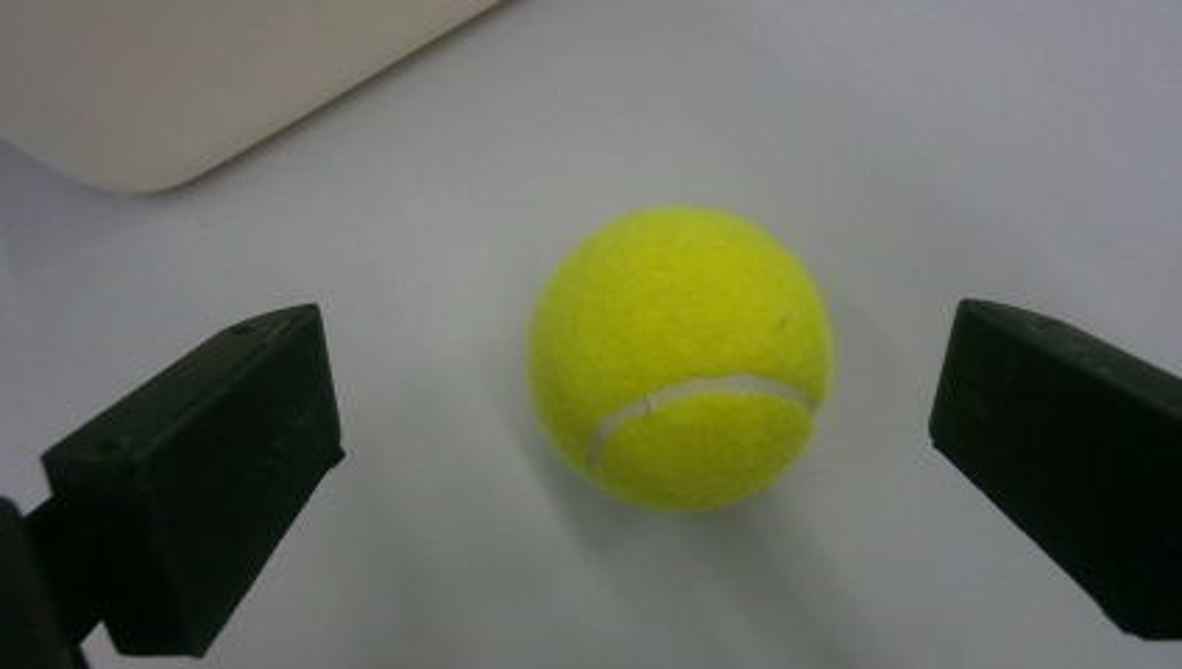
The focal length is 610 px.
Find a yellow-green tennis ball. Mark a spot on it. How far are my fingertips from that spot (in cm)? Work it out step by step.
Where the fingertips would meet: at (637, 369), depth: about 11.2 cm
Yellow-green tennis ball: at (684, 352), depth: about 10.8 cm
Ahead = object depth - fingertip depth = 10.8 - 11.2 = -0.4 cm
Right of the fingertips: about 0.8 cm
Down from the fingertips: about -0.3 cm
Distance = sqrt(ahead^2 + right^2 + down^2) = sqrt((-0.4)^2 + 0.8^2 + (-0.3)^2) = 0.9 cm
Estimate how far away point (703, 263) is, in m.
0.11
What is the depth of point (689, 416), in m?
0.11
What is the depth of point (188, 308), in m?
0.19
